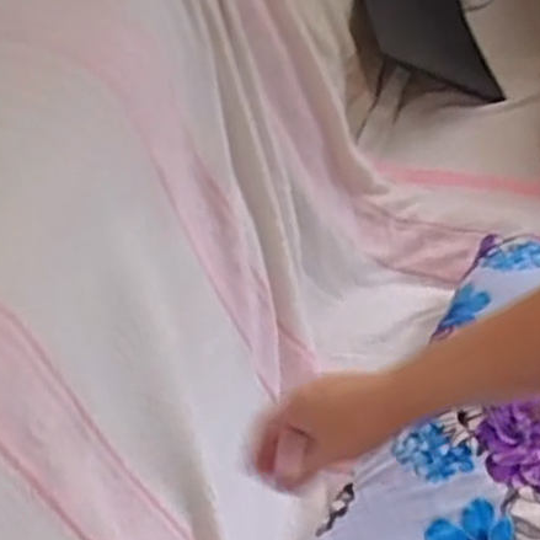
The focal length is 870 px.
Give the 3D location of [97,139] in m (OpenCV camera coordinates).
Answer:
(-0.149, -0.113, 0.764)

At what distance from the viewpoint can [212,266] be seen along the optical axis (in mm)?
896

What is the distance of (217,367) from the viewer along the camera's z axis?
2.948 ft

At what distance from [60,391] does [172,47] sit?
376mm

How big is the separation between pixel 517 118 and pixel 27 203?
86.5 cm

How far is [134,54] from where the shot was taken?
0.81 meters

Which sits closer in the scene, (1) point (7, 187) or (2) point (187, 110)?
(1) point (7, 187)

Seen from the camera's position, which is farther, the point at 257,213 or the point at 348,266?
the point at 348,266

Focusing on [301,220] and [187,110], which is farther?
[301,220]

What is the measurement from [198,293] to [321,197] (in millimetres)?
311

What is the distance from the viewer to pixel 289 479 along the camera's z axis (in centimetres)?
58.6

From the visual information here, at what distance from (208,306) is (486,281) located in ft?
1.15

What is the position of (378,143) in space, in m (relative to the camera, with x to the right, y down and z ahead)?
(0.161, -0.189, 1.291)

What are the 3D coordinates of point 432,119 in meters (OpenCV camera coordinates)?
(0.251, -0.232, 1.339)

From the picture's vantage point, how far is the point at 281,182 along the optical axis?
103.0cm

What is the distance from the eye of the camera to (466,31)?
147.6 centimetres

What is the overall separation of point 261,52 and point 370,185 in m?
0.27

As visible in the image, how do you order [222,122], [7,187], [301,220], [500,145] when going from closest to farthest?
[7,187] → [222,122] → [301,220] → [500,145]

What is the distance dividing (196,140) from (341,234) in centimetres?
33.3

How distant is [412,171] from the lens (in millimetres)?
1247

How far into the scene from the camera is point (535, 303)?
49.4 centimetres

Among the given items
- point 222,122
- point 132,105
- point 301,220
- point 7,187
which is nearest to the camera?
point 7,187

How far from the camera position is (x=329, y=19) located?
1227 mm
